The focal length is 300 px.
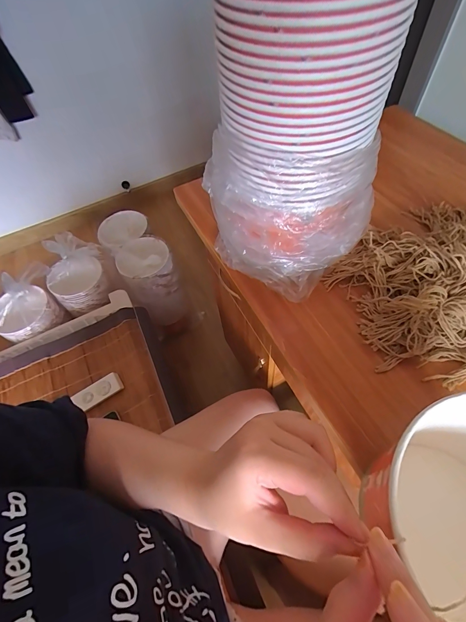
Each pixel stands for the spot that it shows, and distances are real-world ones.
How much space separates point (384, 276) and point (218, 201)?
0.239 m

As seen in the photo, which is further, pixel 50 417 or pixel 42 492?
pixel 50 417

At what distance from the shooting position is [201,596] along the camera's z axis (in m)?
0.322

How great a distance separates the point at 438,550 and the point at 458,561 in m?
0.014

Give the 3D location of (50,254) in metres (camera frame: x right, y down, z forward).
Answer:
(-1.057, -0.325, 1.719)

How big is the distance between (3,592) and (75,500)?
6.9cm

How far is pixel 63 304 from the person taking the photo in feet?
3.008

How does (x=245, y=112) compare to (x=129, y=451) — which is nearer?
(x=245, y=112)

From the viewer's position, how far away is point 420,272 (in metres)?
0.381

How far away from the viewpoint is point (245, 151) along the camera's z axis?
292mm

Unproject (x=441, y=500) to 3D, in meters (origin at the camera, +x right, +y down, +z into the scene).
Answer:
(0.181, 0.165, 0.258)

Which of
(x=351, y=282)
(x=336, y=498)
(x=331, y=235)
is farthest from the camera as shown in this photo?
(x=351, y=282)

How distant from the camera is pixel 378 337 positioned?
0.372 m

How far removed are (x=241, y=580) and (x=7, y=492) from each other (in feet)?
2.003

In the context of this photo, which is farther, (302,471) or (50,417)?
(50,417)

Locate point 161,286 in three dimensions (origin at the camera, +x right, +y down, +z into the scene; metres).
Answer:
(-0.228, -0.080, 0.955)

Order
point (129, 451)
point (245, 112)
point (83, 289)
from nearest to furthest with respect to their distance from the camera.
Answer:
point (245, 112)
point (129, 451)
point (83, 289)

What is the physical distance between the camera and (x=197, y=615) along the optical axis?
0.302 m

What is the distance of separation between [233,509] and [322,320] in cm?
26.9

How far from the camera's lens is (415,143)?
616 mm

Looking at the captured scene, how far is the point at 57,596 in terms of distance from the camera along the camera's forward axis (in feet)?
0.639

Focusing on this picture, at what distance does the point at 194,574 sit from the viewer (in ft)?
1.215

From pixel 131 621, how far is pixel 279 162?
1.283 feet
